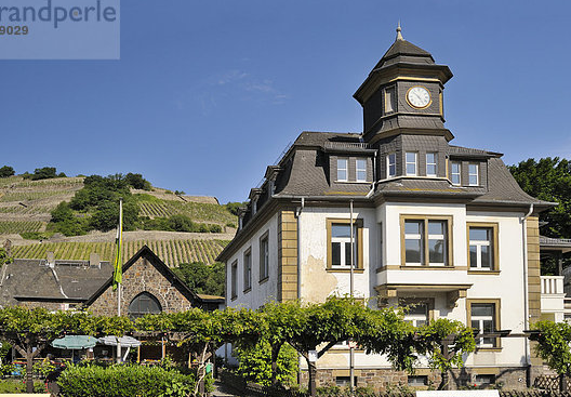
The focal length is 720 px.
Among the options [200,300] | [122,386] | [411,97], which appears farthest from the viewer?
[200,300]

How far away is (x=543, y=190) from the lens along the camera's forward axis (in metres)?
49.7

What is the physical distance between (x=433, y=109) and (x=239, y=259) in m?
15.9

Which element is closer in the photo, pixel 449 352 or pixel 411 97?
pixel 449 352

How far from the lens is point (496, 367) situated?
95.3ft

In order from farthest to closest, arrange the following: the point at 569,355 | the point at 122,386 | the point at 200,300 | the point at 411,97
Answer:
the point at 200,300 → the point at 411,97 → the point at 569,355 → the point at 122,386

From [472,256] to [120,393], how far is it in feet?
51.5

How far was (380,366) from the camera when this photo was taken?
28199 millimetres

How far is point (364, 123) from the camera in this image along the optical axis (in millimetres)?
32773

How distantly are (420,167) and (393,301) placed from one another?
5537 millimetres

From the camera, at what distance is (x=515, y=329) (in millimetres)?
29494

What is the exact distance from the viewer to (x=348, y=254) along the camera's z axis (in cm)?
2907

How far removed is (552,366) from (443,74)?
1235 cm

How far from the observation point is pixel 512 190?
31.0m

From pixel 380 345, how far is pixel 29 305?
136ft

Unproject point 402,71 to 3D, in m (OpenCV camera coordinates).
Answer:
(4.81, -5.19, 29.69)

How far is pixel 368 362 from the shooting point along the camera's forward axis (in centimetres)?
2812

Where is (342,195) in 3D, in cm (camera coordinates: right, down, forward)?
(227, -13, 2891)

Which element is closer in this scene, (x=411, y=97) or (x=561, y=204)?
(x=411, y=97)

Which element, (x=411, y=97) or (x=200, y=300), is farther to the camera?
(x=200, y=300)

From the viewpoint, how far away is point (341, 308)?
2153cm

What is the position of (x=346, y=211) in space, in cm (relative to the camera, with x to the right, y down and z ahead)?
(247, 52, 2915)

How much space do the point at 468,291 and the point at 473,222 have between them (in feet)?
9.48
